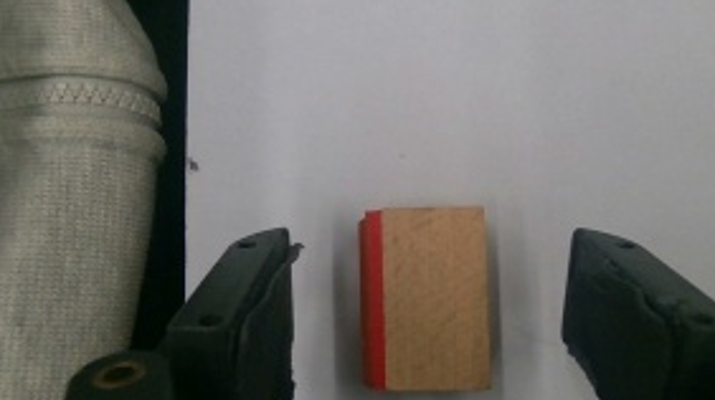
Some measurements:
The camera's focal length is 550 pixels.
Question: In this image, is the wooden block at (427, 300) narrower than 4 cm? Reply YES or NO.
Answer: YES

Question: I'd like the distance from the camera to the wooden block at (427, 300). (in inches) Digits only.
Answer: 4.0

